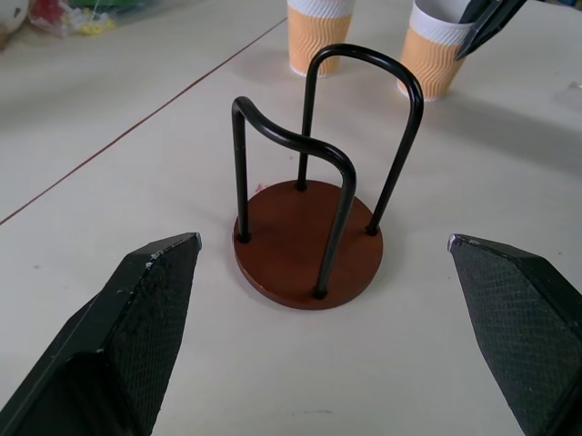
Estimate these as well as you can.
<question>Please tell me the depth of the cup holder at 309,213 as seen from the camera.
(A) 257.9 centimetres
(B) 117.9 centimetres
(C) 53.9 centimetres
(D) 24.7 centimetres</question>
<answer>D</answer>
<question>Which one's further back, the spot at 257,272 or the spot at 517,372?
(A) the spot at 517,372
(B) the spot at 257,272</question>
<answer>B</answer>
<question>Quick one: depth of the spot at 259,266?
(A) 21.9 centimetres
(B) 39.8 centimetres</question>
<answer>A</answer>
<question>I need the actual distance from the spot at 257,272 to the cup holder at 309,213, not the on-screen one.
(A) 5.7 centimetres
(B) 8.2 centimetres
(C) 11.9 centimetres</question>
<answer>A</answer>
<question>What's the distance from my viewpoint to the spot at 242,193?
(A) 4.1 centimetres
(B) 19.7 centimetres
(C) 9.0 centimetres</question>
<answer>B</answer>
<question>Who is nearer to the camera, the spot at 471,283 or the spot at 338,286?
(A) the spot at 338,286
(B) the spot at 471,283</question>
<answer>B</answer>
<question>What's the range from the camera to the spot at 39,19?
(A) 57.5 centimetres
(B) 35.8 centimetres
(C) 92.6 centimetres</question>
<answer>B</answer>
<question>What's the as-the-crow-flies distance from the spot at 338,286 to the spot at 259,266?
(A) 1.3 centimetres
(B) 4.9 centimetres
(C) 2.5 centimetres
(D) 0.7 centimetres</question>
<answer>B</answer>
